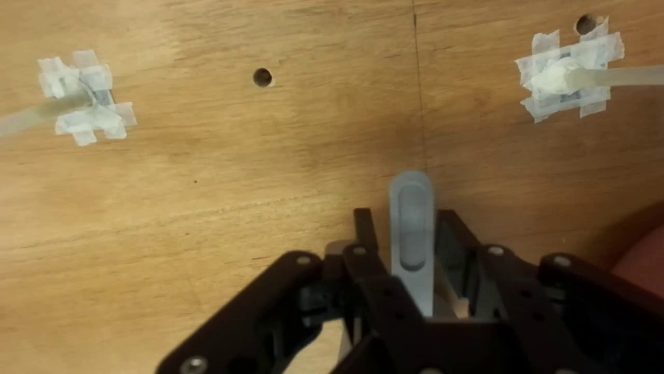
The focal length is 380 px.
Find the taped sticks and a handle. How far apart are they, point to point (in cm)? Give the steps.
Taped sticks: at (617, 78), depth ≈ 15.8 cm
Handle: at (413, 234), depth ≈ 16.6 cm
Gap across the image ≈ 10.6 cm
Depth gap = 16.6 - 15.8 = 0.8 cm
Straight-line distance = √(gap across the image² + depth gap²) = √(10.6² + 0.8²) = 10.6 cm
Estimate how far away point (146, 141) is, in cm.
21.8
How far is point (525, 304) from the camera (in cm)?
9.3
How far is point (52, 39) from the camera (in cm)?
19.9
